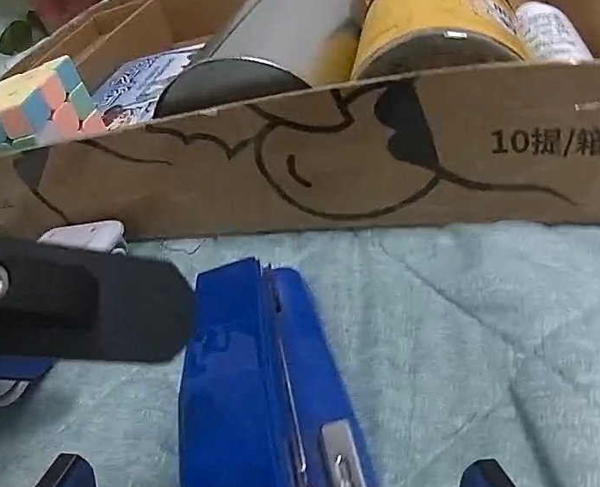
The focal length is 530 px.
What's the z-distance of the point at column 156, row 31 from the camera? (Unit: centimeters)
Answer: Approx. 46.7 centimeters.
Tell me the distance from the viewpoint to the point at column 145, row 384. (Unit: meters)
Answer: Approx. 0.191 meters.
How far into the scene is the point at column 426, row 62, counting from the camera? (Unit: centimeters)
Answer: Approx. 18.2 centimeters.
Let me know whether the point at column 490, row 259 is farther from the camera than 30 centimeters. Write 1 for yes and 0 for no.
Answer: 0
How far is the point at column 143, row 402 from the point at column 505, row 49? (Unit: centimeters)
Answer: Approx. 18.4 centimeters.
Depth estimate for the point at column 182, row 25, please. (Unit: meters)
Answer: Approx. 0.537 meters.
